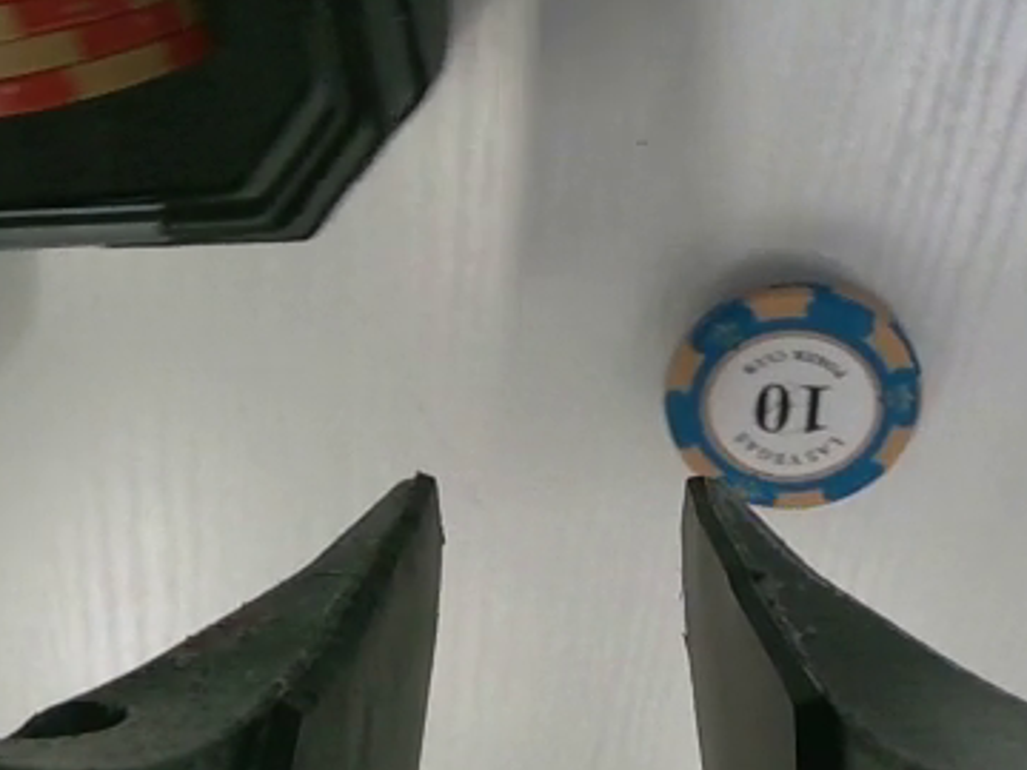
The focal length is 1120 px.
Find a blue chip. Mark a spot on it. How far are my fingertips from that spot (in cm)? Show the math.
Where the fingertips would meet: pixel (562, 501), depth ≈ 14.9 cm
Blue chip: pixel (797, 380), depth ≈ 17.8 cm
Forward = object depth - fingertip depth = 17.8 - 14.9 = 2.9 cm
Right of the fingertips ≈ 3.7 cm
Down from the fingertips ≈ -1.5 cm
Straight-line distance = √(forward² + right² + down²) = √(2.9² + 3.7² + (-1.5)²) = 4.9 cm
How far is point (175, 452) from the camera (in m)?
0.206
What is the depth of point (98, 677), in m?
0.239
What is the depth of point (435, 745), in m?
0.238
